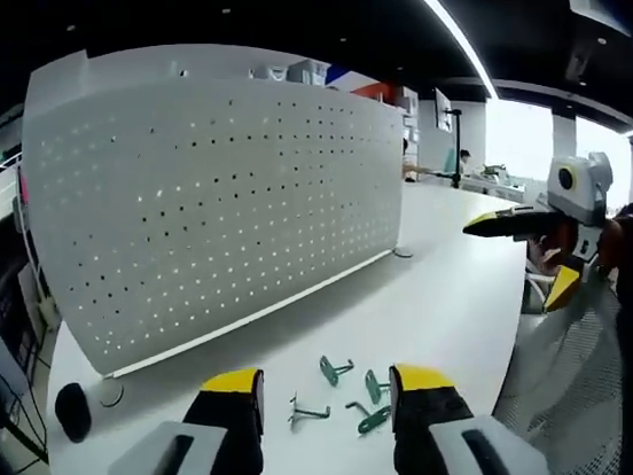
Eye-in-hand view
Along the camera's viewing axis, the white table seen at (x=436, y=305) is 39 cm out.
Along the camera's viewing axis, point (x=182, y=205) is 27 cm out.
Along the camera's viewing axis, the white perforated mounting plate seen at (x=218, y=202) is 30 cm out.
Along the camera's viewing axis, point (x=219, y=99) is 26 cm out.
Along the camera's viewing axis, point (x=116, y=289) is 23 cm out.
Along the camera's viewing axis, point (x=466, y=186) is 293 cm out.
